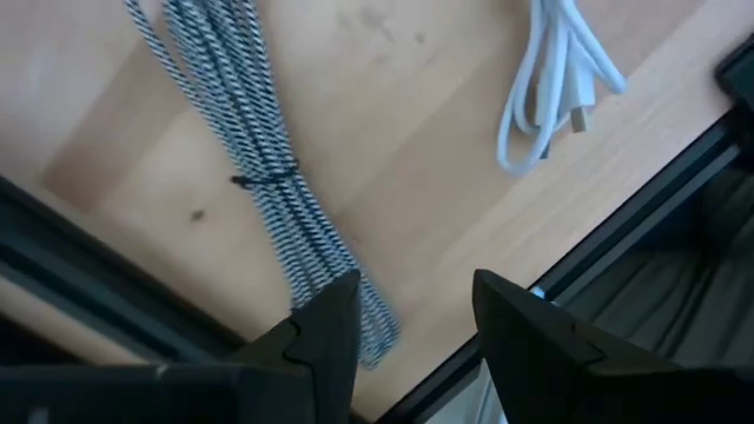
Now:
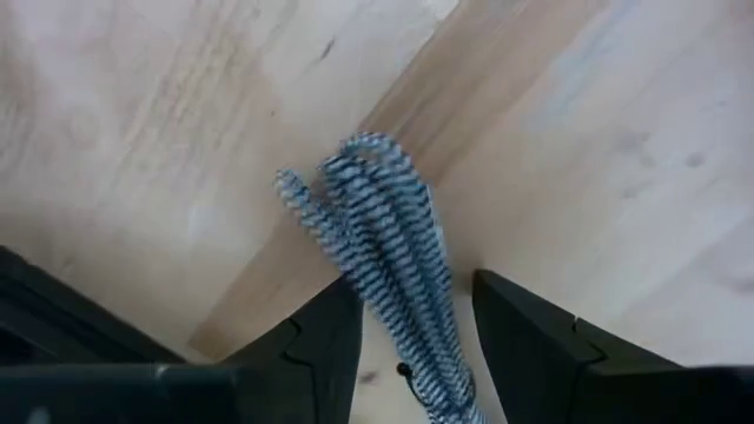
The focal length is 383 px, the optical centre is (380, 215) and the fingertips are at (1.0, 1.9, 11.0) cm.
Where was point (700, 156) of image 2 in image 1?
[423, 34]
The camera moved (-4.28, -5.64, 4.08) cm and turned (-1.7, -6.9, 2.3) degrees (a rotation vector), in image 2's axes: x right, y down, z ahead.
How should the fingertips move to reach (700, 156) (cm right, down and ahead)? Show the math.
Same point in image 1: (423, 34)
Lens distortion: small
With the camera's turn undone = (423, 34) rotated by (1.7, 6.9, -2.3) degrees = (464, 13)
Shift in x = 464 - 700 = -236 px
Pixels from centre = 464 - 380 = 84 px
Depth = (focal length × move right - pixels from centre × move ahead) / shift = (383 × (-4.28) - 84 × 4.08) / (-236) = (-1639.24 - 342.72) / (-236) = -1981.96 / (-236) = 8.4 cm
Right of the camera = (x - centre x) × depth / focal length = (700 - 380) × 8.4 / 383 = 7.0 cm
Down from the camera = (y - centre y) × depth / focal length = (156 - 215) × 8.4 / 383 = -1.3 cm
Offset = (right, down, depth) - fingertips = (7.0, -1.3, 8.4) - (1.0, 1.9, 11.0) = (6.0, -3.2, -2.6) cm
Between the fingers? no
